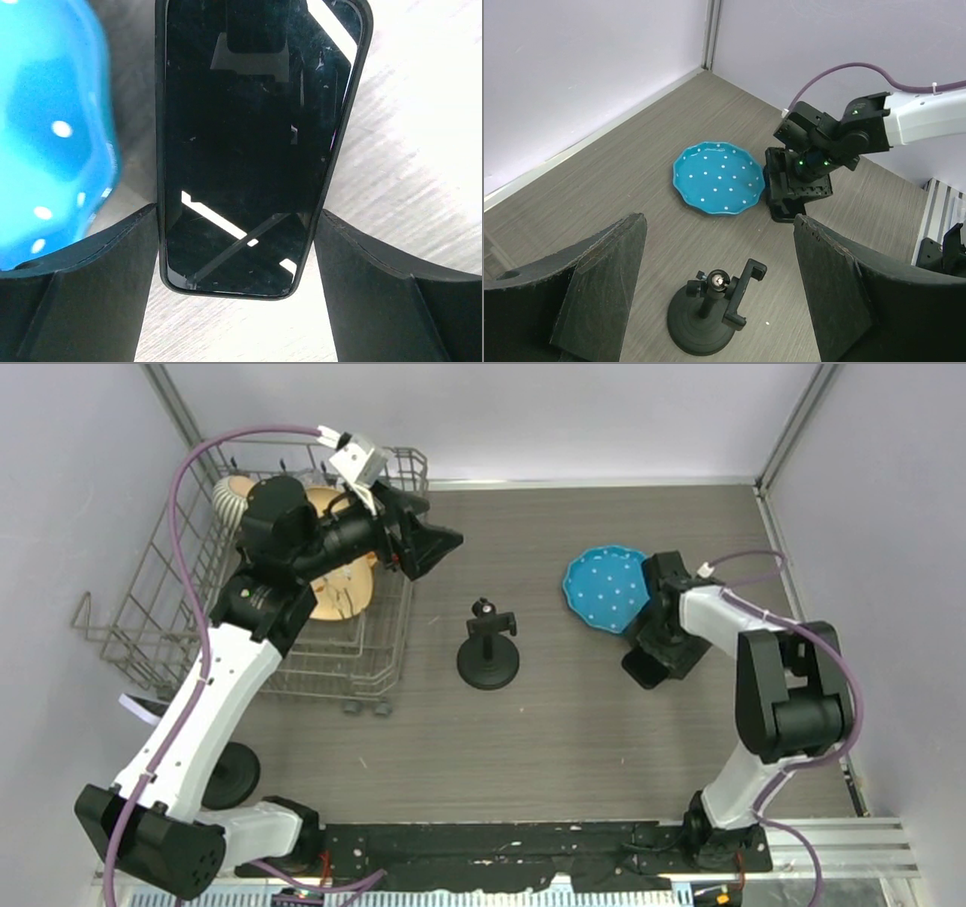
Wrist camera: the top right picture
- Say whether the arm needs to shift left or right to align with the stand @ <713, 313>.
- Left for the stand @ <713, 313>.
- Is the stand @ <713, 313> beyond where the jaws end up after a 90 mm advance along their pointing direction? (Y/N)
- N
